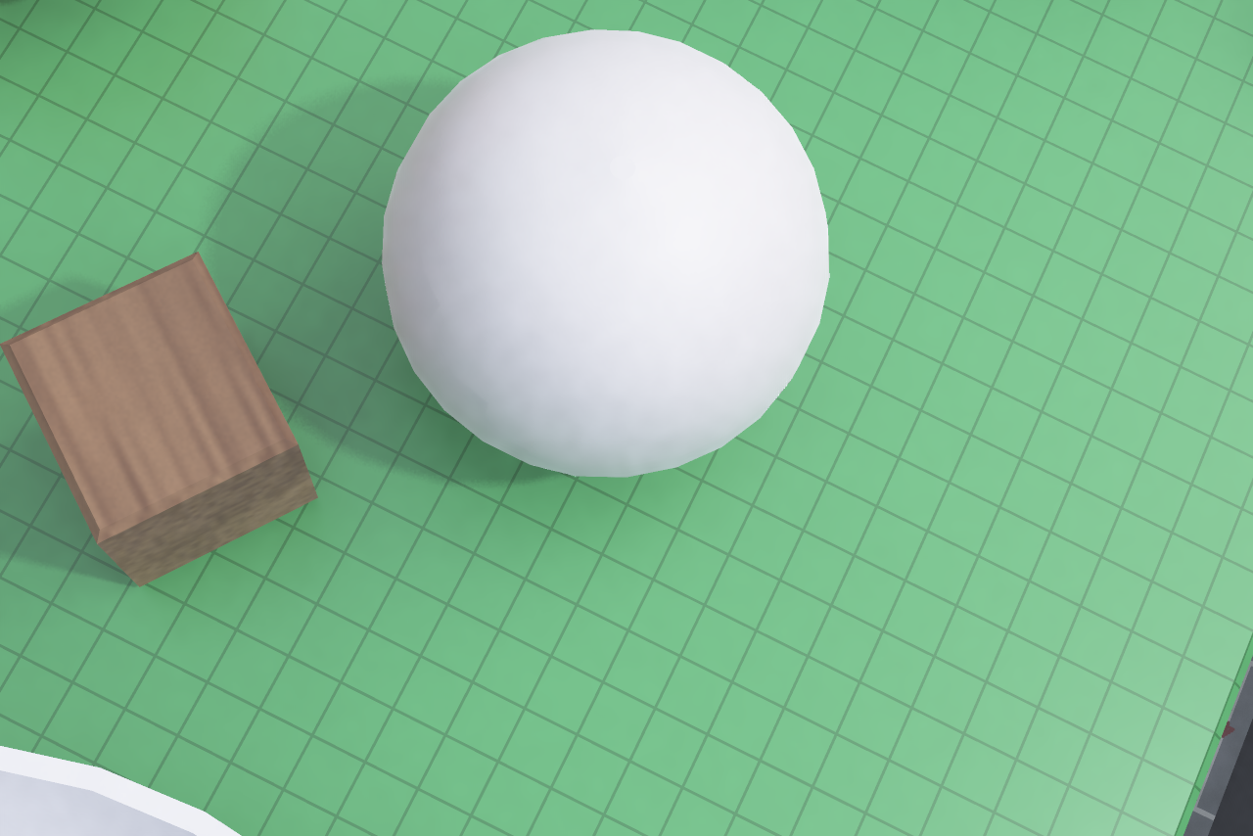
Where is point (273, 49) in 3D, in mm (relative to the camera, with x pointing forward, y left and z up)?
(319, 61, 63)

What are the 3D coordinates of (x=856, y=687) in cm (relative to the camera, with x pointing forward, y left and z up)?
(29.7, -3.7, -4.3)

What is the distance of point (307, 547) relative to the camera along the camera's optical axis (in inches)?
11.66

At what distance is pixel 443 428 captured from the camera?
0.303m

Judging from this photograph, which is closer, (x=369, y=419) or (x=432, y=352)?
(x=432, y=352)

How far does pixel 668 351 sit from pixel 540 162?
31 mm

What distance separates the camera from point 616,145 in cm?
24.7

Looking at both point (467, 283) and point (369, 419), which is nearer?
point (467, 283)

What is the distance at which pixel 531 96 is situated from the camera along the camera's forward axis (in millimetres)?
252

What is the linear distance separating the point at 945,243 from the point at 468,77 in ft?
0.310

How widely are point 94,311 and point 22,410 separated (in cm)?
4.1

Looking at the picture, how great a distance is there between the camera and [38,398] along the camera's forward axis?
0.860ft

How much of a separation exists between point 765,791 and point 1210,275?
11.9 centimetres

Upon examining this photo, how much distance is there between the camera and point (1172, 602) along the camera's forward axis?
30.5cm

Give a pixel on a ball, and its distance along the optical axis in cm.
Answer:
[605,254], 24.4 cm

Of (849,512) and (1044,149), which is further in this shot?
(1044,149)

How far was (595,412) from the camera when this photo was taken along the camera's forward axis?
25.4cm

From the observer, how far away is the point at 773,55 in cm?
32.6
